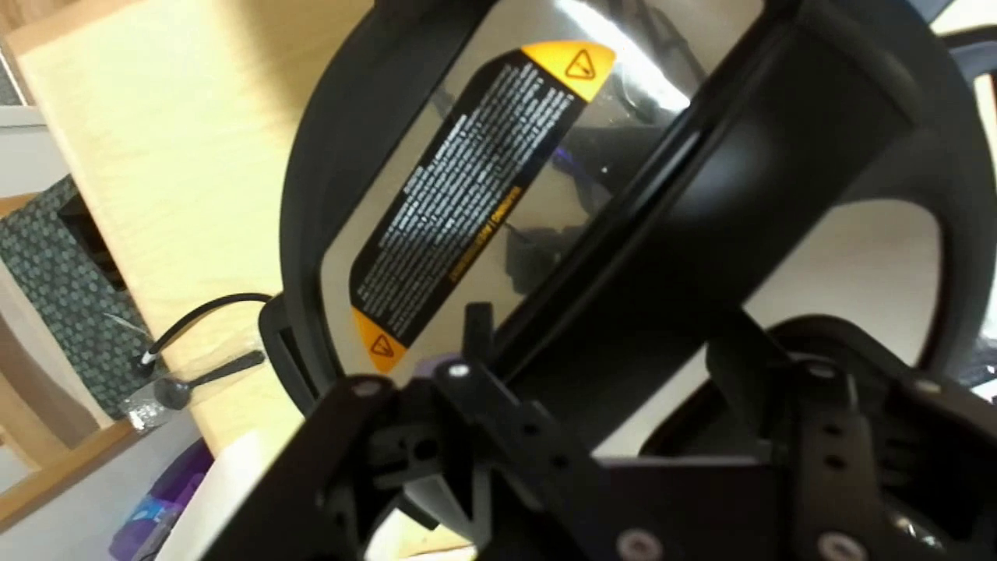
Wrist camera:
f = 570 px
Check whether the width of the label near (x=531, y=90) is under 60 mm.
yes

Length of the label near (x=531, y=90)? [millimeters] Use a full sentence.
From one end to the other, the label near (x=531, y=90) is roughly 128 mm.

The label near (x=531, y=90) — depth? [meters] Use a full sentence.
The distance between the lens and the label near (x=531, y=90) is 0.181 m.

